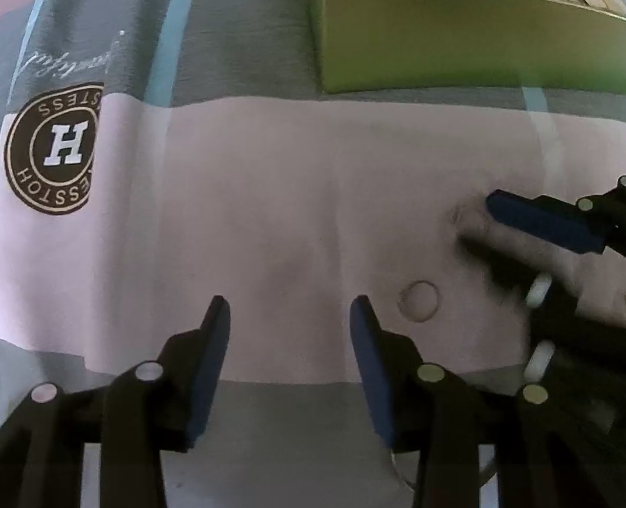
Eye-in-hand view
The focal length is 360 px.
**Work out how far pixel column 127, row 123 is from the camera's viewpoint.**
Approximately 0.150 m.

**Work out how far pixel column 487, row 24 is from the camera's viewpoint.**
Approximately 0.110 m.

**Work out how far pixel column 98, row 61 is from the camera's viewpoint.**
Approximately 0.167 m.

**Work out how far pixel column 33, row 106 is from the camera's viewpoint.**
Approximately 0.150 m.

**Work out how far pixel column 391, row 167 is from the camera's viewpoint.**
Approximately 0.158 m.

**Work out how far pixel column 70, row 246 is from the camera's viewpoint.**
Approximately 0.155 m.

